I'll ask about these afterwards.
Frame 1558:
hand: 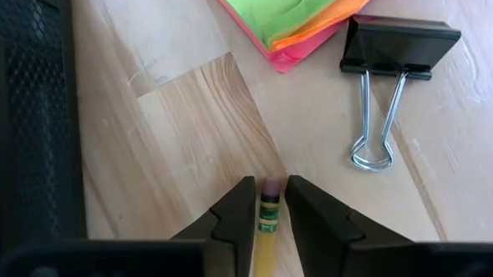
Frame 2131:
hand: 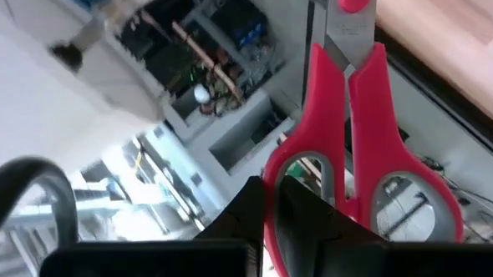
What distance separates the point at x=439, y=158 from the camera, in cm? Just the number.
226.4
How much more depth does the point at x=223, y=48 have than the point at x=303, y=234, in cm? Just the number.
299.8
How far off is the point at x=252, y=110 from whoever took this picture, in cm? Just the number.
397.8
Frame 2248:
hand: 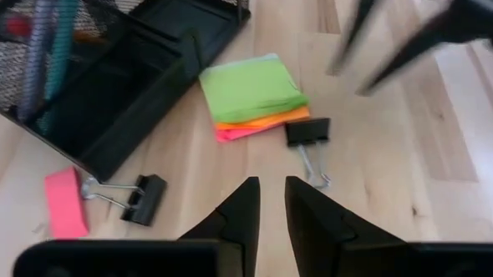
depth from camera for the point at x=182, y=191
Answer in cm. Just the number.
19.5
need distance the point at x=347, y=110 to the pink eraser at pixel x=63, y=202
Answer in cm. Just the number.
22.7
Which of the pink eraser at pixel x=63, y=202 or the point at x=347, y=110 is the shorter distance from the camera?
pink eraser at pixel x=63, y=202
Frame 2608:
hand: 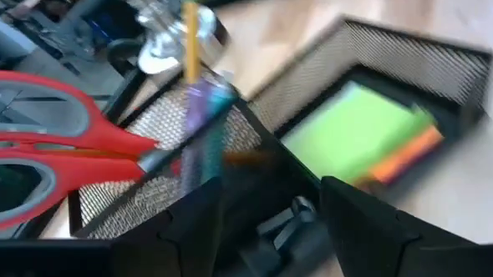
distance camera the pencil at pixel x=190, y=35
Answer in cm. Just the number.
11.3
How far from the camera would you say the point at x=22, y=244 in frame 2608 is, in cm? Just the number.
3.5
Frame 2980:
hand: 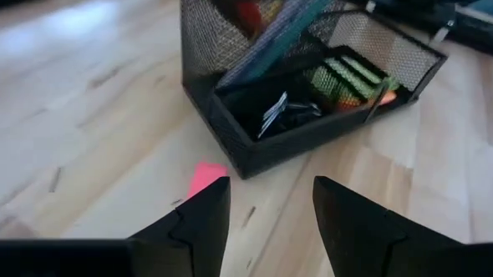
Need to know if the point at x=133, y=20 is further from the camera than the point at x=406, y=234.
Yes
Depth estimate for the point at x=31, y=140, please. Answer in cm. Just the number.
17.9
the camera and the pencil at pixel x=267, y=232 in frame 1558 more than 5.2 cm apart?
Yes
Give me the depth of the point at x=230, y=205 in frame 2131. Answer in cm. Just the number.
7.8
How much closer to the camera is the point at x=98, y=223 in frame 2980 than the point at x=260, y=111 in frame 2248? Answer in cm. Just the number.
6.8
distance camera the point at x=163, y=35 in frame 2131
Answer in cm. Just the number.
320.5
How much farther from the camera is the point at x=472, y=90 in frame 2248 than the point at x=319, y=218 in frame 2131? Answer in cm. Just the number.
17.8
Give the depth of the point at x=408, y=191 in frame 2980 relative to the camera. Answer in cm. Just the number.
20.0
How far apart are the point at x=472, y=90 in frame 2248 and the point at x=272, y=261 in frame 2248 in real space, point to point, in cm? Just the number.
24.1
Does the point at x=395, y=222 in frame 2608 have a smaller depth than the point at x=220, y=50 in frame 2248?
Yes
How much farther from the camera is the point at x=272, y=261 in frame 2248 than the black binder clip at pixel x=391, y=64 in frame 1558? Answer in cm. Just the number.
8.9
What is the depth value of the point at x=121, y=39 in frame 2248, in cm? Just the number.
22.6
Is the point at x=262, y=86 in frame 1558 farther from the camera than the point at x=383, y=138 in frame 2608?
No
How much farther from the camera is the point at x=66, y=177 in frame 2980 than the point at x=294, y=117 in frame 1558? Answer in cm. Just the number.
7.7
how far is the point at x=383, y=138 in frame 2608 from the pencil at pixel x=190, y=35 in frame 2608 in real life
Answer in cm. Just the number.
13.0
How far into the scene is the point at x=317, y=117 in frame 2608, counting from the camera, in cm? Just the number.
20.7
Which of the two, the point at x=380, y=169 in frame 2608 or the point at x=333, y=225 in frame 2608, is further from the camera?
point at x=380, y=169 in frame 2608
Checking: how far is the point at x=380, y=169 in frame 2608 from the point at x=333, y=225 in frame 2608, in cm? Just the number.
8.5
